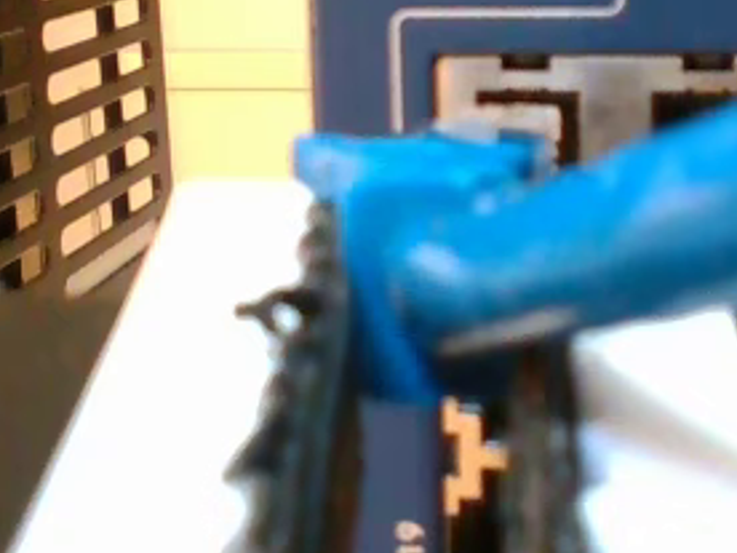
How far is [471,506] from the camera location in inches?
4.91

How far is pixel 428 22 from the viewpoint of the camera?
0.12 m

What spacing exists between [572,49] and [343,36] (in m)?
0.02

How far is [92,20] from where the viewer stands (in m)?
0.49

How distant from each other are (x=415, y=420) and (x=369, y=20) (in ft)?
0.10

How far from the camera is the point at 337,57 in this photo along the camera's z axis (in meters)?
0.12

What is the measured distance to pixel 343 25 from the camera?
0.385 feet

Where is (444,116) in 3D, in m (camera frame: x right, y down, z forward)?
(0.006, -0.012, 0.118)

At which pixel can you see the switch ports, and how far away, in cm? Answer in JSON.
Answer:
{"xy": [607, 116], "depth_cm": 11.6}

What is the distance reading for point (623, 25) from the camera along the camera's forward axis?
11.4cm

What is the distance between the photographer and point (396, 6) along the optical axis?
116 millimetres

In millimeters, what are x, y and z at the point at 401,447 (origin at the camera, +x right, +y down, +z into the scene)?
(3, 13, 124)

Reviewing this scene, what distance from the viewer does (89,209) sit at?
1.595 feet
